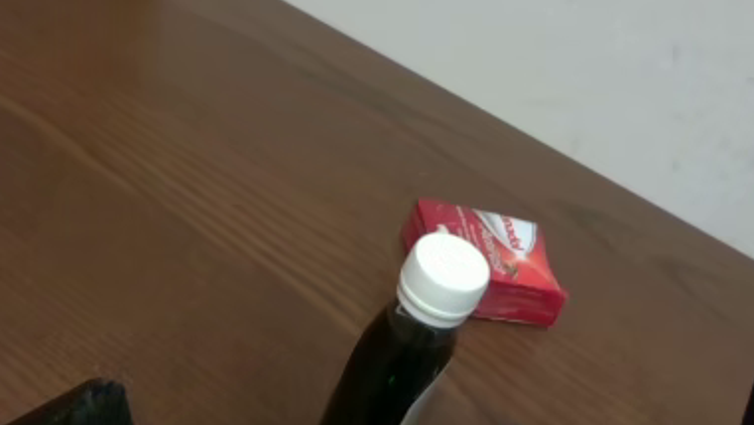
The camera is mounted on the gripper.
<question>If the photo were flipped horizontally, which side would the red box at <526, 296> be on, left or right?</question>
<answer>Left.</answer>
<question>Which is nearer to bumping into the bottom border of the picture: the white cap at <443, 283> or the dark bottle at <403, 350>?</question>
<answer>The dark bottle.</answer>
